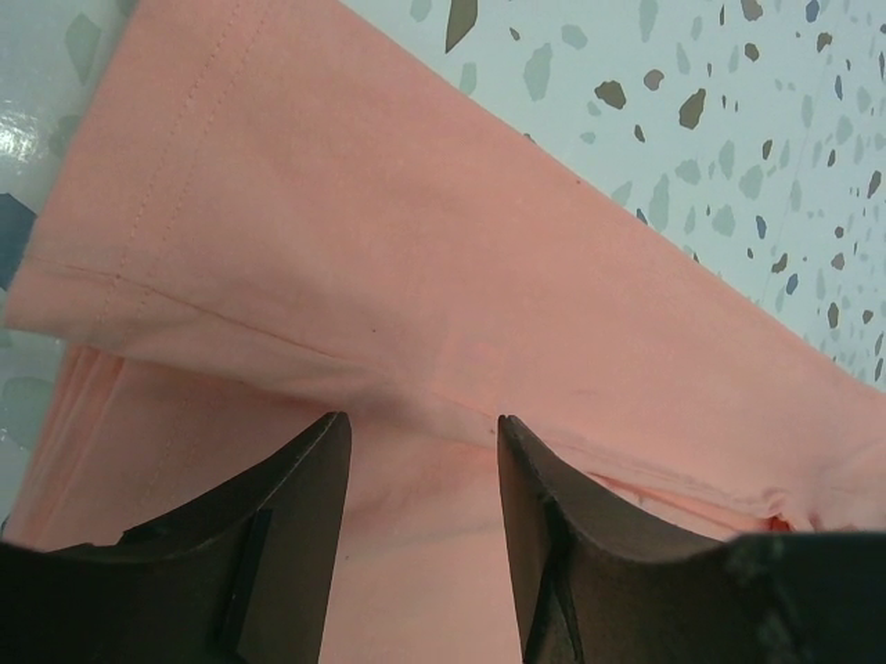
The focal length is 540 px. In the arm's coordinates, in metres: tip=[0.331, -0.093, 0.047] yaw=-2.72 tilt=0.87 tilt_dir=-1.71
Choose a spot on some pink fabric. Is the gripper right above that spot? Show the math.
Pink fabric: pixel (284, 215)
Going straight down, the gripper lands at: (364, 396)
Error right in the picture ≈ -0.025 m
Error up in the picture ≈ 0.057 m
Picture right, in the arm's axes = (cos(yaw), sin(yaw)) = (cos(-2.72), sin(-2.72)) = (-0.912, -0.409)
Picture up, in the arm's axes = (-sin(yaw), cos(yaw)) = (0.409, -0.912)
Move = error right × picture right + error up × picture up = -0.025 × (-0.912, -0.409) + 0.057 × (0.409, -0.912) = (0.046, -0.042) m
Goal = tip + move = (0.331, -0.093) + (0.046, -0.042) = (0.377, -0.135) m
Distance to move = √(0.046² + (-0.042)²) = 0.062 m
Lined up (within 0.02 m)? 0.062 ≥ 0.02, so no
